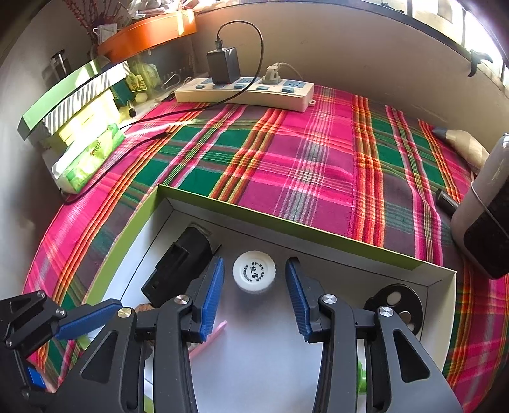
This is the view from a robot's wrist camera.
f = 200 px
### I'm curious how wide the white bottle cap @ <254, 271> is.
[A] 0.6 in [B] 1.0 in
B

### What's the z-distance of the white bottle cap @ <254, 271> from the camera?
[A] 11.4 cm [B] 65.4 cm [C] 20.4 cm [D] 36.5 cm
A

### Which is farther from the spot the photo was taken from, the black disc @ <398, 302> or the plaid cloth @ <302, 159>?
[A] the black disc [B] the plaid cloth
B

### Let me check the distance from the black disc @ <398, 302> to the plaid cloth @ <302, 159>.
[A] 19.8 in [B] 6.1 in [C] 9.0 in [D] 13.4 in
B

